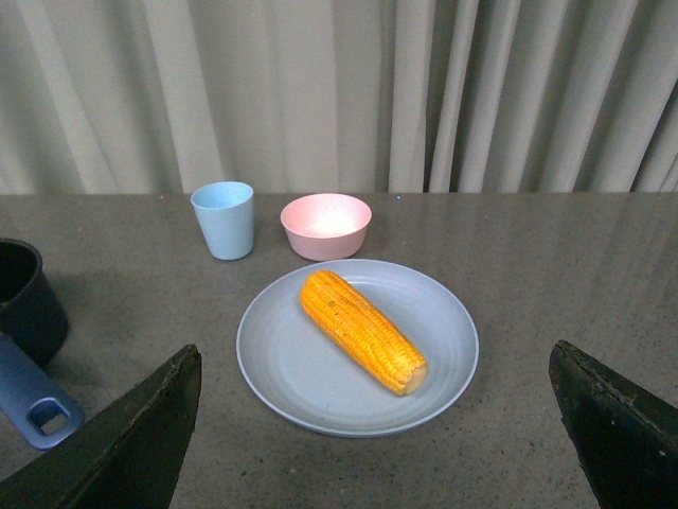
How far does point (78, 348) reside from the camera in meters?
0.42

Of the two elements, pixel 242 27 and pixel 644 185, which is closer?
pixel 242 27

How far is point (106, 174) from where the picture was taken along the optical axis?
0.71 meters

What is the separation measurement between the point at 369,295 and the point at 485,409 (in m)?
0.17

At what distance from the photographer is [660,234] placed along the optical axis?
1.956 feet

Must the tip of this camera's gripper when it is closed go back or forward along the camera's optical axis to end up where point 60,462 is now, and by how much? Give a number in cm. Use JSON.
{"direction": "back", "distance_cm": 3.7}

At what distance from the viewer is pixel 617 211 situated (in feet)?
2.15

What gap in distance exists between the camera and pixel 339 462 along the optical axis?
0.32 meters

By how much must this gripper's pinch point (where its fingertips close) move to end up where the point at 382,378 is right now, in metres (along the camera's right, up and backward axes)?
(0.028, -0.076, -0.250)

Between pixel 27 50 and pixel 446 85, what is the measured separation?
0.61 metres

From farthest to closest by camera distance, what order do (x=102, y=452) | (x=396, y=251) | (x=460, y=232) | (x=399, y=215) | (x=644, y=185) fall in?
1. (x=644, y=185)
2. (x=399, y=215)
3. (x=460, y=232)
4. (x=396, y=251)
5. (x=102, y=452)

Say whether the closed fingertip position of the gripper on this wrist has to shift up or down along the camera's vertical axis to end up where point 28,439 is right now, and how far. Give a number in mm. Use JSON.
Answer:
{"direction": "down", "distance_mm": 83}

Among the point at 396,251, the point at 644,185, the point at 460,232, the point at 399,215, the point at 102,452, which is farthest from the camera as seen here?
the point at 644,185

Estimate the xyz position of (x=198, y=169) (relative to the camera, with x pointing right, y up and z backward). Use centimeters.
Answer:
(-23.1, 14.8, -69.2)

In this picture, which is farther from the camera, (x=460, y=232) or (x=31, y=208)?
(x=31, y=208)

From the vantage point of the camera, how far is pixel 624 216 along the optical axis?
2.107ft

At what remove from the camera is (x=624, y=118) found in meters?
0.64

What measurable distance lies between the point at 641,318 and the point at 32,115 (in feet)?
2.96

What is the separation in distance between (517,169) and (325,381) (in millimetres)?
517

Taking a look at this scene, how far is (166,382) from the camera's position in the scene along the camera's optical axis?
83mm

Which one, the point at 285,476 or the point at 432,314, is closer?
the point at 285,476

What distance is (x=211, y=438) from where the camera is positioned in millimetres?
335

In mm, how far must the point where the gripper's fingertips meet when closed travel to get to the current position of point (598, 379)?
47

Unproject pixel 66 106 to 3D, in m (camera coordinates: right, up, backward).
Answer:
(-0.417, 0.233, -0.637)

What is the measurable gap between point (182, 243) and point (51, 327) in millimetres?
208

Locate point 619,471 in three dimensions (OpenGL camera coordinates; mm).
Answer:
(52, -40, -78)
